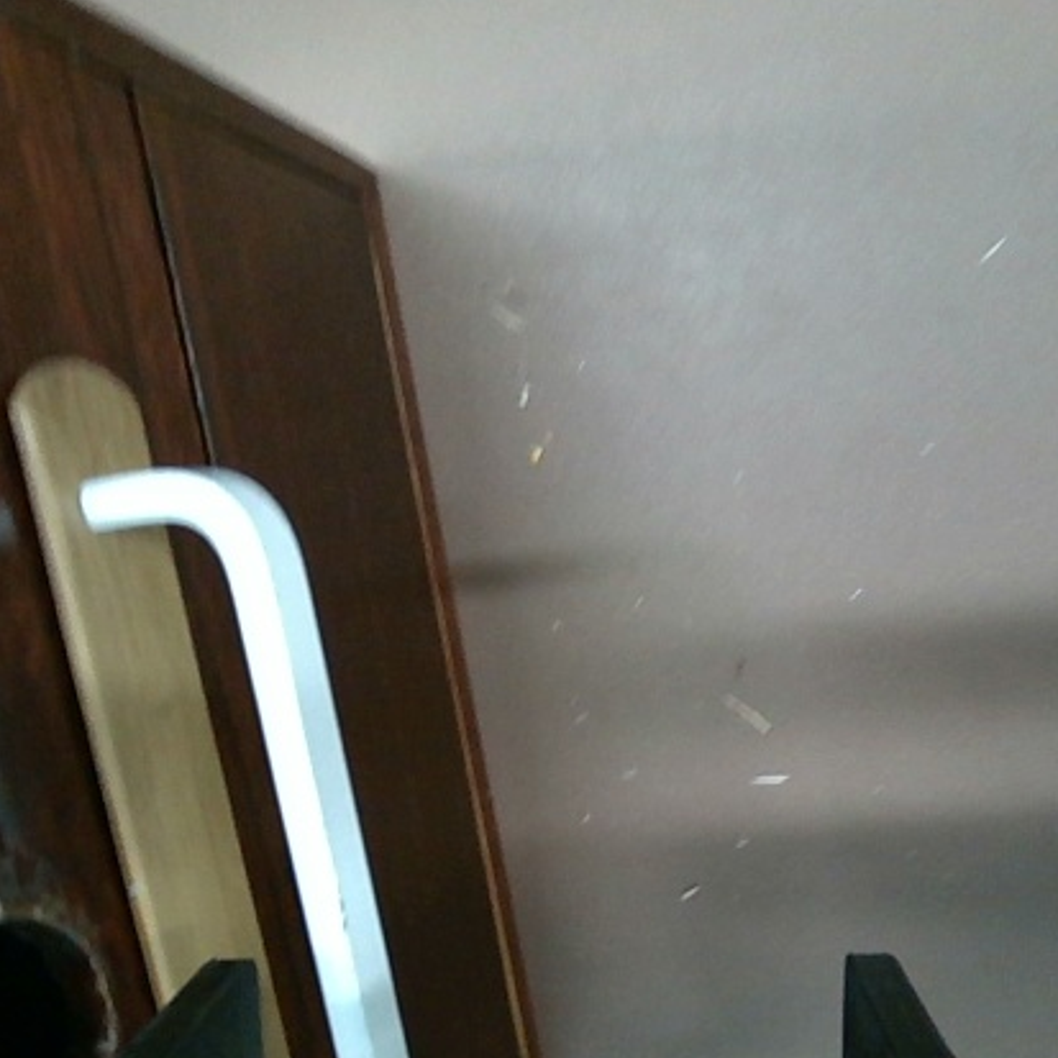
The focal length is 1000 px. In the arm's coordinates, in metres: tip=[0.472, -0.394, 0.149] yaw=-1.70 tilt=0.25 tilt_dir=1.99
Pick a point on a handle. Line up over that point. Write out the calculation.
Handle: at (318, 841)
Spot straight below the gripper: (689, 710)
Gap right in the picture ≈ -0.043 m
Gap up in the picture ≈ 0.022 m, ignoring height (the point only appears below the landing spot because of the viewpoint)
Picture right, in the arm's axes = (cos(yaw), sin(yaw)) = (cos(-1.70), sin(-1.70)) = (-0.129, -0.992)
Picture up, in the arm's axes = (-sin(yaw), cos(yaw)) = (0.992, -0.129)
Move = gap right * picture right + gap up * picture up = -0.043 * (-0.129, -0.992) + 0.022 * (0.992, -0.129) = (0.027, 0.040) m
Goal = tip + move = (0.472, -0.394) + (0.027, 0.040) = (0.499, -0.354) m
Distance to move = sqrt(0.027^2 + 0.040^2) = 0.048 m
Already lined up (within 0.02 m)? 0.048 >= 0.02, so no
